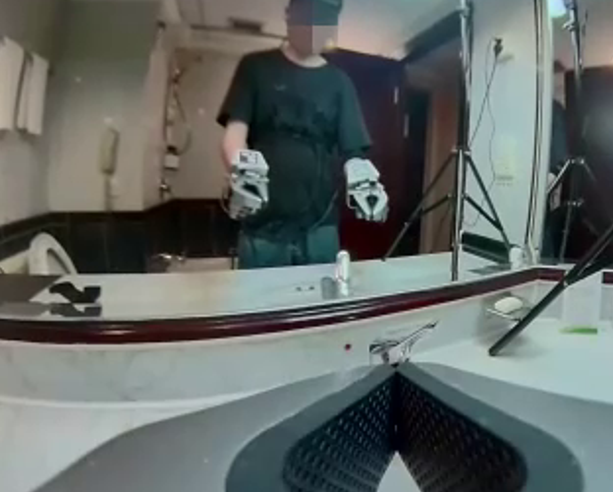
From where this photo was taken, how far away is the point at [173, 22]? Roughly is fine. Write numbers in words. one hundred forty-nine centimetres
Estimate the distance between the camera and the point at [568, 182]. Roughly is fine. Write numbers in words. sixty-six centimetres
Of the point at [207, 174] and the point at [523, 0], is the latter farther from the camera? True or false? false
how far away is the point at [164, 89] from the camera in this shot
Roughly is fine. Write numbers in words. one hundred seventy-seven centimetres
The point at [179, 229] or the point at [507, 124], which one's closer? the point at [507, 124]
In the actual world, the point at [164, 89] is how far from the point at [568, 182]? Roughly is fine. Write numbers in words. two hundred twenty-two centimetres
